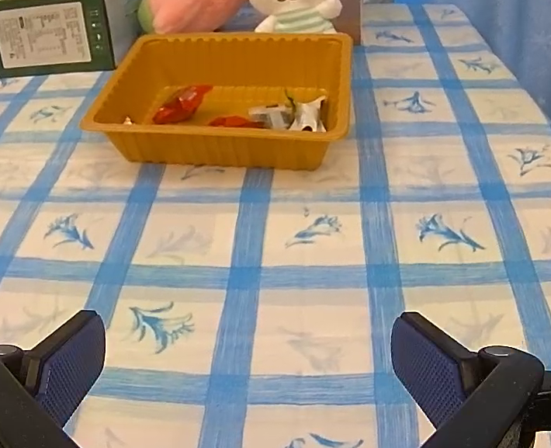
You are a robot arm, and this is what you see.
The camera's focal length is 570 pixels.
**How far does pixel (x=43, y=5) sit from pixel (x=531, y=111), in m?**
0.680

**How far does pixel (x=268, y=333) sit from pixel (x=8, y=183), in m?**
0.363

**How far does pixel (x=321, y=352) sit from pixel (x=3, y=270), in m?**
0.303

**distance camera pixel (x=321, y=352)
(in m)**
0.423

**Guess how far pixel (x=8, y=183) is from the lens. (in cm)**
60.8

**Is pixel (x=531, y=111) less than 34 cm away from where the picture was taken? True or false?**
false

